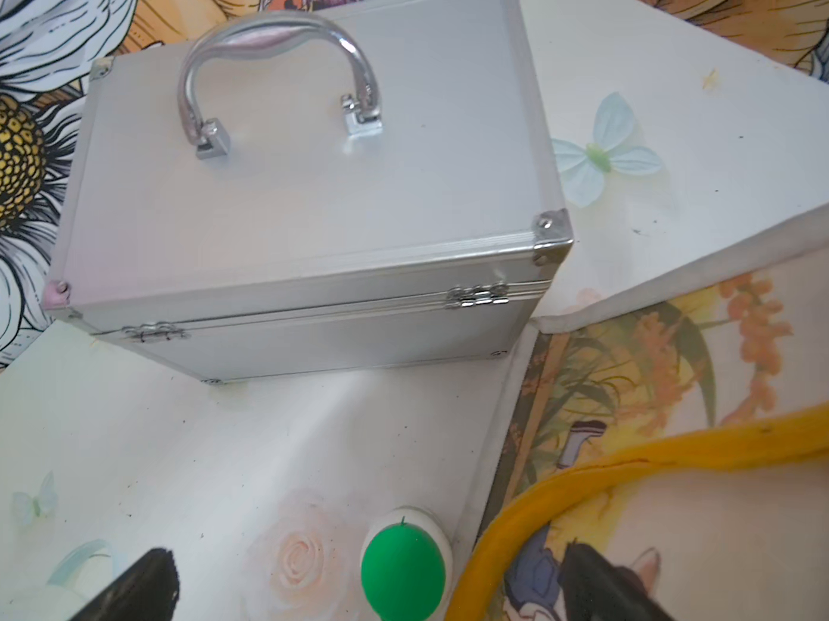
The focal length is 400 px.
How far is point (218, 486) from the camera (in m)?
0.32
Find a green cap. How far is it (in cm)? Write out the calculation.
Location: (403, 584)
Opposite edges: (365, 593), (441, 556)
Size in the image = √((441 - 365)² + (593 - 556)²) = 85 px
Real size ≈ 4.0 cm
Distance = focal length · real size / size in the image = 400 · 4.0 / 85 = 18.8 cm
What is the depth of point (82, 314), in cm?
20.4
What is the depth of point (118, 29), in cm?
30.6
